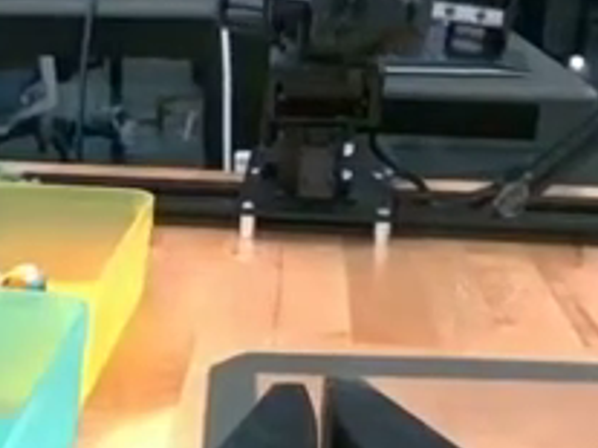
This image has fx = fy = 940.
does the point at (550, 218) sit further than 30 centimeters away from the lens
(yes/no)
yes
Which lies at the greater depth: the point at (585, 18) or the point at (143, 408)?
the point at (585, 18)
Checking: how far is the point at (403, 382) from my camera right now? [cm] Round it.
about 52 centimeters
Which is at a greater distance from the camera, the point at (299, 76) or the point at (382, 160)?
the point at (382, 160)
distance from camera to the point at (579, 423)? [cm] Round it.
about 49 centimeters
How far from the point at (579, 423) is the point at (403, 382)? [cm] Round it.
about 9 centimeters
